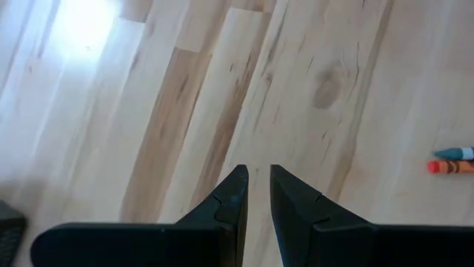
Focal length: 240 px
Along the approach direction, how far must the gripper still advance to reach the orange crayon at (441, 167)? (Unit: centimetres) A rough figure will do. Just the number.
5
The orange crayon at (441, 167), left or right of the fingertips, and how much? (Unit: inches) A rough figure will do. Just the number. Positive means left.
-5
